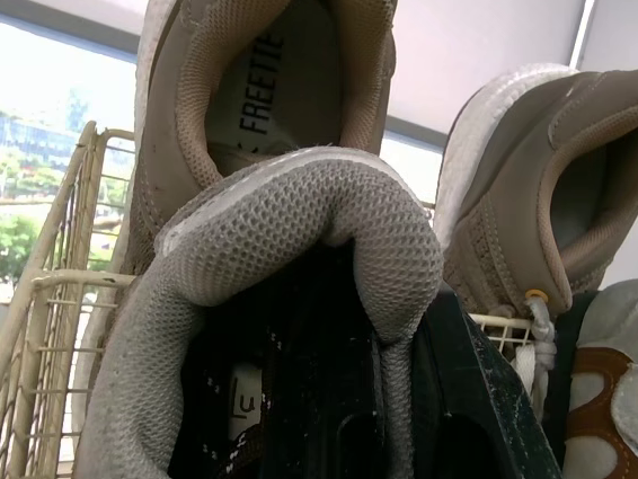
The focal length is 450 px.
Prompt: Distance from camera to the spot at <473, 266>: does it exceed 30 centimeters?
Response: No

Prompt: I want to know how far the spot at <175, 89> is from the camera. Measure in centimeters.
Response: The spot at <175, 89> sits about 10.9 centimeters away.

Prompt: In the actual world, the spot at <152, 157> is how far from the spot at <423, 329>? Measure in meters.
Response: Roughly 0.081 meters.

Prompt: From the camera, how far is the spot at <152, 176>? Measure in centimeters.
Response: Close to 11.4 centimeters.

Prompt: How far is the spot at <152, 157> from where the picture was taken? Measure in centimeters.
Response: Somewhere near 11.3 centimeters.

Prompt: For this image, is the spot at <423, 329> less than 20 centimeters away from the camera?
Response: Yes

